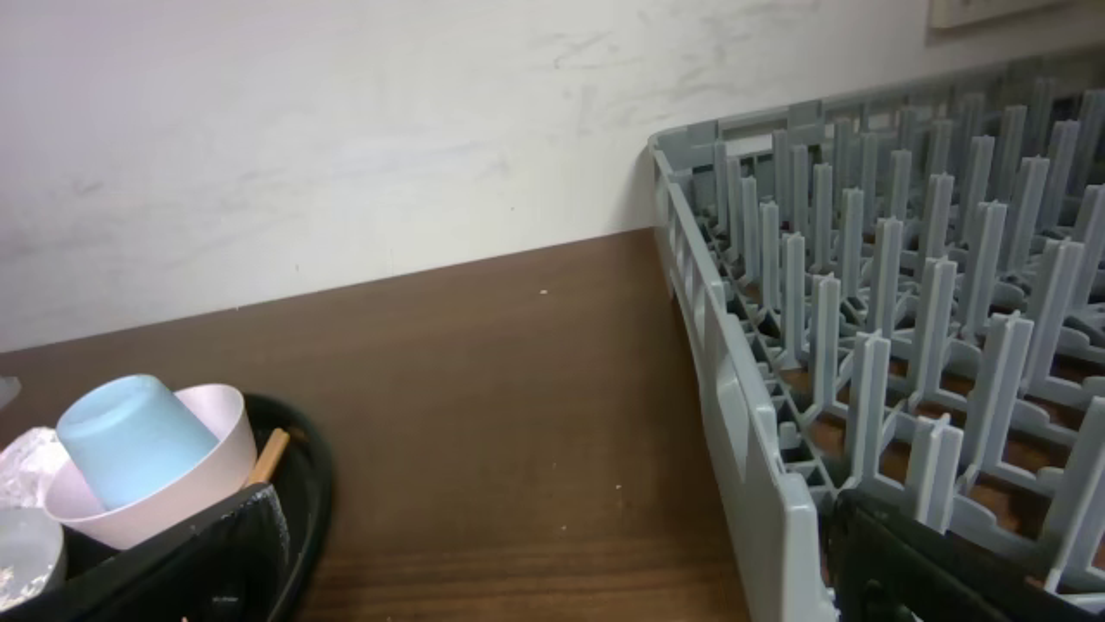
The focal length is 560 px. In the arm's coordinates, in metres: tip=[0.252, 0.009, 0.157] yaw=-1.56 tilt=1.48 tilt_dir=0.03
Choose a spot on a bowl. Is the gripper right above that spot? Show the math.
Bowl: at (204, 465)
Spot straight below the gripper: below the image
Offset right in the image ≈ -0.240 m
Offset up in the image ≈ 0.180 m
Image right, in the arm's axes = (cos(yaw), sin(yaw)) = (cos(-1.56), sin(-1.56)) = (0.011, -1.000)
Image up, in the arm's axes = (-sin(yaw), cos(yaw)) = (1.000, 0.011)
Move = offset right × image right + offset up × image up = -0.240 × (0.011, -1.000) + 0.180 × (1.000, 0.011) = (0.177, 0.242) m
Target = tip + move = (0.252, 0.009) + (0.177, 0.242) = (0.429, 0.251) m
Length of the move = √(0.177² + 0.242²) = 0.300 m
Lined up (within 0.02 m)? 0.300 ≥ 0.02, so no
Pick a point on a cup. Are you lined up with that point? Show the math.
Cup: at (126, 439)
Spot straight below the gripper: below the image
Offset right in the image ≈ -0.272 m
Offset up in the image ≈ 0.178 m
Image right, in the arm's axes = (cos(yaw), sin(yaw)) = (cos(-1.56), sin(-1.56)) = (0.011, -1.000)
Image up, in the arm's axes = (-sin(yaw), cos(yaw)) = (1.000, 0.011)
Move = offset right × image right + offset up × image up = -0.272 × (0.011, -1.000) + 0.178 × (1.000, 0.011) = (0.175, 0.274) m
Target = tip + move = (0.252, 0.009) + (0.175, 0.274) = (0.427, 0.283) m
Length of the move = √(0.175² + 0.274²) = 0.325 m
Lined up (within 0.02 m)? 0.325 ≥ 0.02, so no
